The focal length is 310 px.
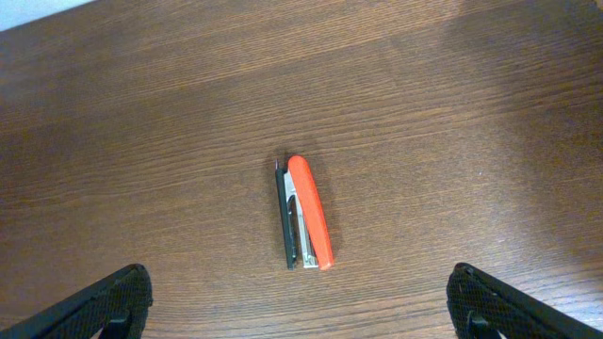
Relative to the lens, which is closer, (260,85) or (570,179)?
(570,179)

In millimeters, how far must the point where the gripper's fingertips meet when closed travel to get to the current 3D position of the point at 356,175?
204

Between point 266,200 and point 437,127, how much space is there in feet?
0.579

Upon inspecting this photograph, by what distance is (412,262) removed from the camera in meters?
0.270

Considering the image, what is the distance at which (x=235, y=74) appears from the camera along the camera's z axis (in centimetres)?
33.2

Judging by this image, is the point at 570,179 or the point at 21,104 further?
the point at 21,104

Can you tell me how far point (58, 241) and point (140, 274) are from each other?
0.353 meters

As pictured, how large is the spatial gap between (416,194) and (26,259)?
44.3cm

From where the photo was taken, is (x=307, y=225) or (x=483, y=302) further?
(x=307, y=225)

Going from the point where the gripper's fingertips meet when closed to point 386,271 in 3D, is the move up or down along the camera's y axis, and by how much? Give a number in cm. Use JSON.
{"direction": "down", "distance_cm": 5.7}

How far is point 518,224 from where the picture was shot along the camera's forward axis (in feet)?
0.840

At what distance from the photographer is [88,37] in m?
0.383

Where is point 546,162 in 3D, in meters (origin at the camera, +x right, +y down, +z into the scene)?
(0.209, -0.007, 0.258)

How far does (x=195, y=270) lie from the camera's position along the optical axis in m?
0.311

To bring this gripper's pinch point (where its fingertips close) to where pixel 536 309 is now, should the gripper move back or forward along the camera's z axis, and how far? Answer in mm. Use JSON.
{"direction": "back", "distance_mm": 31}

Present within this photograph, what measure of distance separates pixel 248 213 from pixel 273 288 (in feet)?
0.251

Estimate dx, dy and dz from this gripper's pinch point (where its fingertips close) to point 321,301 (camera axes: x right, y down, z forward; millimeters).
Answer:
(19, 87, 186)

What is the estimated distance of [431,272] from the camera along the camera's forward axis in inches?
10.45

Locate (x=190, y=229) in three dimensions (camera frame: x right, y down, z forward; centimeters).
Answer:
(-11.6, 6.1, 31.8)

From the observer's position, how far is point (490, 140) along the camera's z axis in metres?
0.270

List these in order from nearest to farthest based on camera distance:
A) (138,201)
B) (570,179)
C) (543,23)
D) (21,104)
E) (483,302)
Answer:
(483,302), (570,179), (543,23), (138,201), (21,104)

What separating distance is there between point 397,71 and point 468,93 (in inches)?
2.68

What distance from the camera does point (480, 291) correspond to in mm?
79

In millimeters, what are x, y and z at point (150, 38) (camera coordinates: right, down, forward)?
(-181, -158, 362)

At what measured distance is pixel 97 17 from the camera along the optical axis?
0.384 m

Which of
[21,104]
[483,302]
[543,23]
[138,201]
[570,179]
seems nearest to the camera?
[483,302]

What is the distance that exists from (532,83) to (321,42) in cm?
19.8
